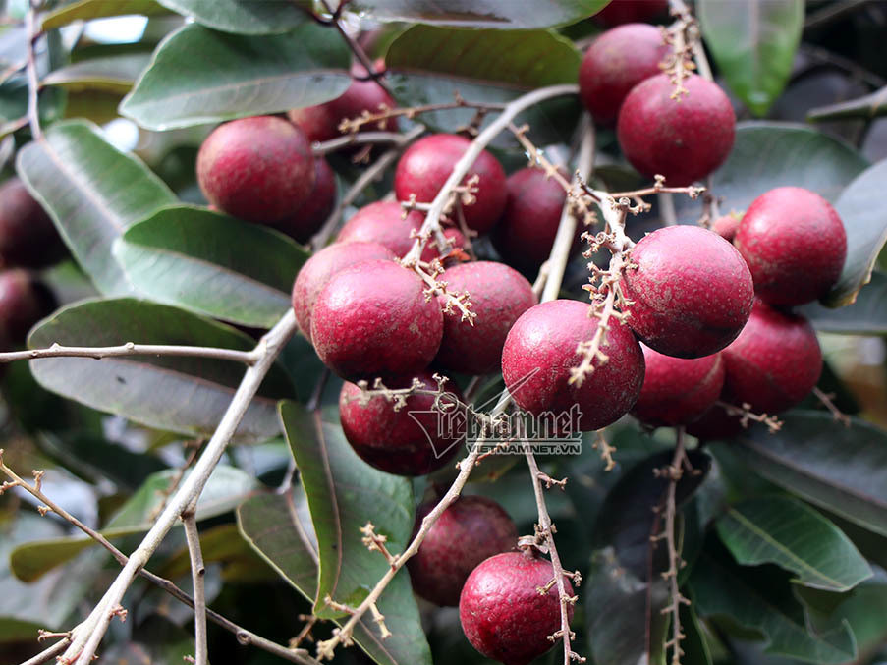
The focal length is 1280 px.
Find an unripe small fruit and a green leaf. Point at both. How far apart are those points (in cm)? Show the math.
Unripe small fruit: at (558, 355), depth ≈ 23.0 cm
Green leaf: at (153, 377), depth ≈ 30.2 cm
Difference across the image ≈ 9.2 cm
Depth difference = 30.2 - 23.0 = 7.2 cm
Total distance = sqrt(difference across the image^2 + depth difference^2) = sqrt(9.2^2 + 7.2^2) = 11.7 cm
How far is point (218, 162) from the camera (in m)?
0.302
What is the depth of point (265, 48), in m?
0.322
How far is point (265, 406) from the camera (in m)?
0.311
